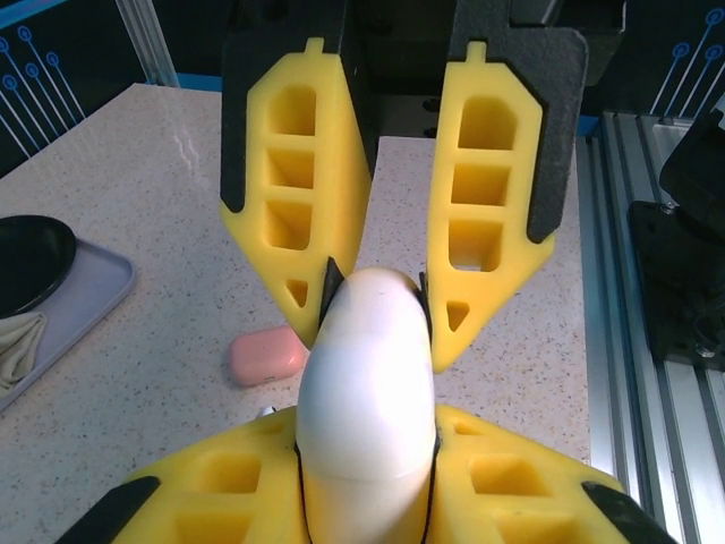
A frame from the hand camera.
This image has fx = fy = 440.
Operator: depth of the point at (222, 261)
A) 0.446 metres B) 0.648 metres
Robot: A
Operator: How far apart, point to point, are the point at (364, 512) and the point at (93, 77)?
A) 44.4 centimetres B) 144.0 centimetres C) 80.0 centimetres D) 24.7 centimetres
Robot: C
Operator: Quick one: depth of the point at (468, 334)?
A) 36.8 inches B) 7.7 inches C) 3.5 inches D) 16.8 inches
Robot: C
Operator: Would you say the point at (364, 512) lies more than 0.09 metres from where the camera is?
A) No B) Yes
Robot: A
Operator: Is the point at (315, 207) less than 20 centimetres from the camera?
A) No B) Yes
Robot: B
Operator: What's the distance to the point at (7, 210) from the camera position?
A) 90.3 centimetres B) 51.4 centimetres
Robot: B
